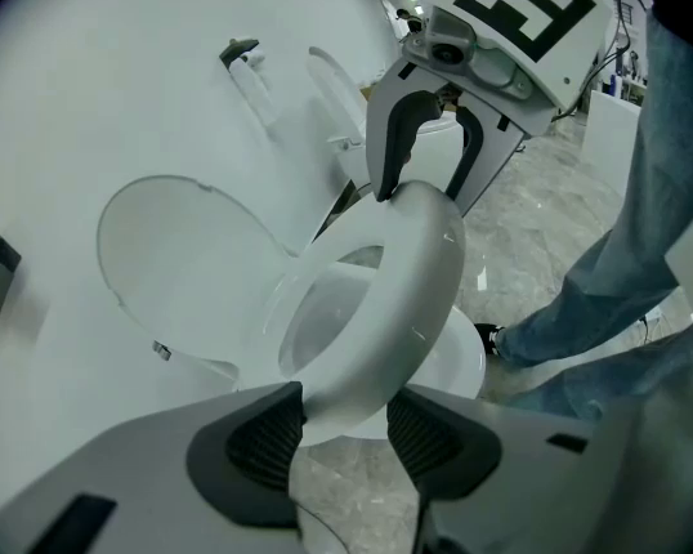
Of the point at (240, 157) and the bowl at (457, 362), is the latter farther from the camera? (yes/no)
no
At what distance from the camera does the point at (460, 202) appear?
0.130 m
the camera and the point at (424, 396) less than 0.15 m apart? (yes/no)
yes
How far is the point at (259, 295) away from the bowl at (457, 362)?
0.459 m
